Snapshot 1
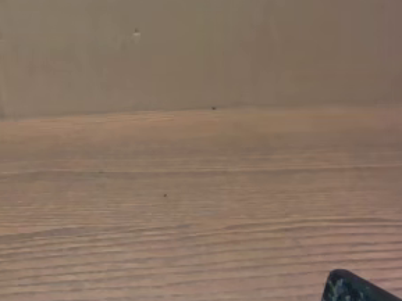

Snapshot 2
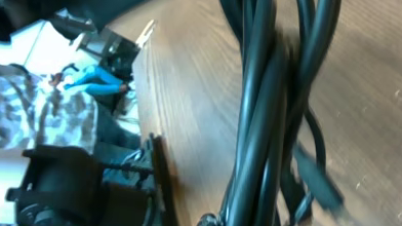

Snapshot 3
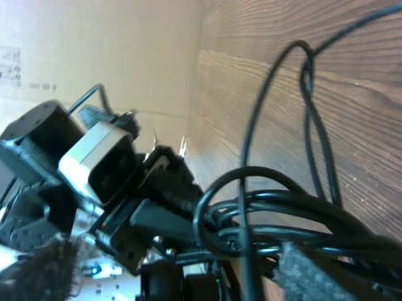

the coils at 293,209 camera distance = 15.3 centimetres.
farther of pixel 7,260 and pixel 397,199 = Pixel 7,260.
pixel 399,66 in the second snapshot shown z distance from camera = 23.2 centimetres.
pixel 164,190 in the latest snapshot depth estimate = 20.3 centimetres.
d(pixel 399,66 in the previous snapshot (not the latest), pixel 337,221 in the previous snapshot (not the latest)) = 12.4 centimetres.
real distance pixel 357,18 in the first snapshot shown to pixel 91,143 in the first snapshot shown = 37.7 centimetres.
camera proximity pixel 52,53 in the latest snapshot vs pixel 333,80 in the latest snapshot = Pixel 333,80 in the latest snapshot.
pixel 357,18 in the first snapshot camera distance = 62.2 centimetres.
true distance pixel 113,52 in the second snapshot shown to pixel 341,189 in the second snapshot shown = 385.3 centimetres.
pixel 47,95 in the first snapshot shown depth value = 60.3 centimetres.
